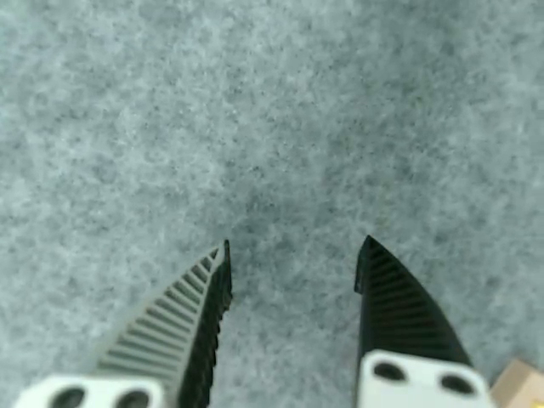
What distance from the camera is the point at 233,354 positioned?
0.132 meters

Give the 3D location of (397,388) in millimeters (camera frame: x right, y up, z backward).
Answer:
(23, -34, -71)

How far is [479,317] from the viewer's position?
5.81 inches

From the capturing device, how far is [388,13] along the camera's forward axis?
118mm

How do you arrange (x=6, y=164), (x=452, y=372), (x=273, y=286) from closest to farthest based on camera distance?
(x=452, y=372) < (x=6, y=164) < (x=273, y=286)

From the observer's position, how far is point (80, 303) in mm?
118

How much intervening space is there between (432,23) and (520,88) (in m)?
0.040

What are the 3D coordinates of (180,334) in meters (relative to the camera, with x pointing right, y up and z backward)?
(-0.020, -0.028, -0.083)

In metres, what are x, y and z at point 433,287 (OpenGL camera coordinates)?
(0.059, -0.031, -0.142)

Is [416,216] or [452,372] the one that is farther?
[416,216]

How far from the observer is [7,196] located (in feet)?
0.360

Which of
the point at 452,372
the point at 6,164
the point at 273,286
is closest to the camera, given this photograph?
the point at 452,372

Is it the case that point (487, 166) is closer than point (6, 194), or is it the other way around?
point (6, 194)

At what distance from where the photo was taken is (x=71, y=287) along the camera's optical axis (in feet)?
0.384

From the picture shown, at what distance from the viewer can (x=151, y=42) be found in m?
0.109

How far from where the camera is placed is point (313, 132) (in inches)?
4.77

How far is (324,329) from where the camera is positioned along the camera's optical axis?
13.7 centimetres

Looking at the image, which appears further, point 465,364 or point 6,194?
point 6,194

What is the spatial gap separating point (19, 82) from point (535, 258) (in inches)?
7.19

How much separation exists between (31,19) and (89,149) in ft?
0.122

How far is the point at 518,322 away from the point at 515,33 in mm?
107
